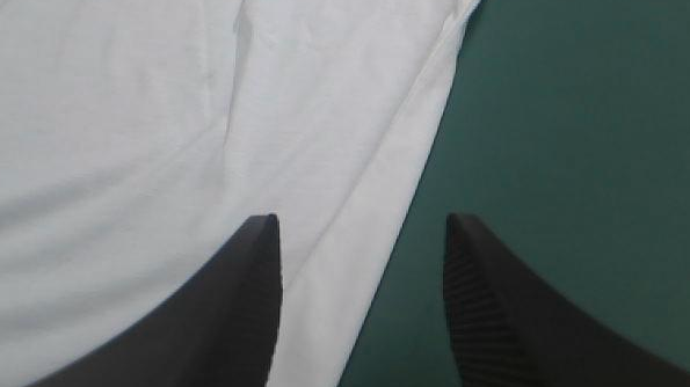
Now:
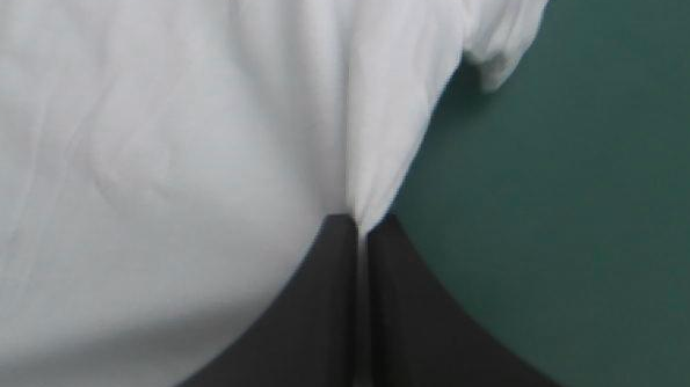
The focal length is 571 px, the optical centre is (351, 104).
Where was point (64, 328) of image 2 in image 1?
[210, 114]
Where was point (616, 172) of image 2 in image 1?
out of view
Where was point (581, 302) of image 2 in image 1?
[582, 65]
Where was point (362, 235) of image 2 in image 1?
on the gripper
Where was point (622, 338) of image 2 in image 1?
[616, 83]
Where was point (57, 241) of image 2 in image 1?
[198, 65]
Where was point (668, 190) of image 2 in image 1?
out of view
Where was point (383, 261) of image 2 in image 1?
on the gripper
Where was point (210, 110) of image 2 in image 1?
out of view
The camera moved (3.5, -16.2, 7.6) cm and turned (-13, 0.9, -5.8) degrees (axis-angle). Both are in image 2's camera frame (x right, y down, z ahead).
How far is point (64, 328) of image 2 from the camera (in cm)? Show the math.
Match in image 1: (210, 114)
Lens distortion: small
Without the rotation = (210, 114) rotated by (13, -0.9, 5.8) degrees = (203, -33)
Shift in y = -33 - 328 = -361 px
Pixels from centre = -33 - 104 = -137 px
Depth = (focal length · move down - pixels from centre · move ahead) / shift = (571 · (-16.2) - (-137) · 7.6) / (-361) = (-9250.2 - (-1041.2)) / (-361) = -8209 / (-361) = 22.7 cm
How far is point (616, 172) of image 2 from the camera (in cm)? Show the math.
Match in image 1: out of view, so can't triangulate
Estimated depth ≈ 24.7 cm
